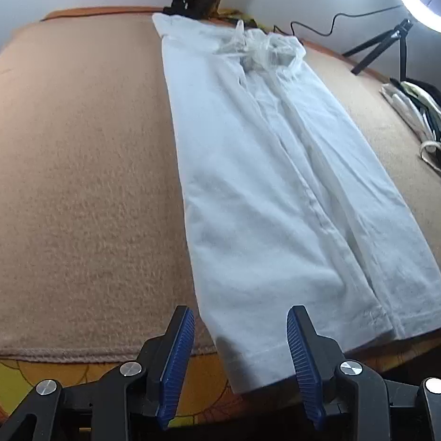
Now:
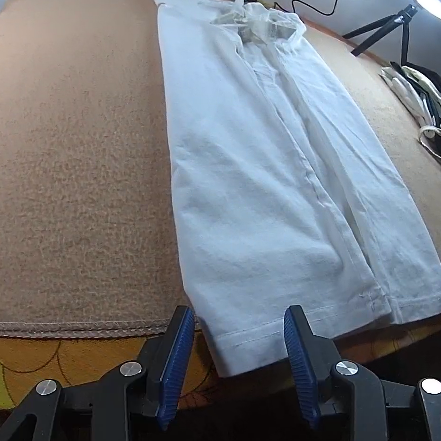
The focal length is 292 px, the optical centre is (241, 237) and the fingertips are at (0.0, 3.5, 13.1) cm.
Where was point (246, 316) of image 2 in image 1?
[257, 338]
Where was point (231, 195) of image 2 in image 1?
[240, 227]
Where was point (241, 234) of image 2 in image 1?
[250, 264]
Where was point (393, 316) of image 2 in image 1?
[395, 333]
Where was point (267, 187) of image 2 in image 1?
[273, 218]
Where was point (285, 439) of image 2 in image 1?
out of view
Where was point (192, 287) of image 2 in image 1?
[208, 314]
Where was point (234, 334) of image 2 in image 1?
[247, 355]
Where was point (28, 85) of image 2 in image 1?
[42, 122]
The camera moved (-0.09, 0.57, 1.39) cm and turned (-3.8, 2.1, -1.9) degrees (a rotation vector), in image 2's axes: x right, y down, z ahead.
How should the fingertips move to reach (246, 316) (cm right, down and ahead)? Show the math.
In image 1: (257, 338)
Lens distortion: small
With the camera's turn undone = (257, 338) rotated by (3.8, -2.1, 1.9) degrees = (243, 317)
Disparity in x = 243 - 246 = -3 px, too small to triangulate
Depth ≈ 12.4 cm
Right of the camera = (x - centre x) · depth / focal length = (246 - 241) · 12.4 / 292 = 0.2 cm
Down from the camera = (y - centre y) · depth / focal length = (316 - 237) · 12.4 / 292 = 3.4 cm
Offset = (right, down, depth) - fingertips = (0.2, 3.4, 12.4) - (0.0, 3.5, 13.1) = (0.2, -0.1, -0.7) cm
Would the fingertips close on that exact spot? yes
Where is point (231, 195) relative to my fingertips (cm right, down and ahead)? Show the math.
In image 1: (240, 227)
Lens distortion: too large to triangulate
Depth ≈ 15.7 cm
Right of the camera = (x - centre x) · depth / focal length = (231 - 241) · 15.7 / 292 = -0.5 cm
Down from the camera = (y - centre y) · depth / focal length = (195 - 237) · 15.7 / 292 = -2.3 cm
Offset = (right, down, depth) - fingertips = (-0.5, -2.3, 15.7) - (0.0, 3.5, 13.1) = (-0.5, -5.8, 2.6) cm
Would the fingertips close on that exact spot? no
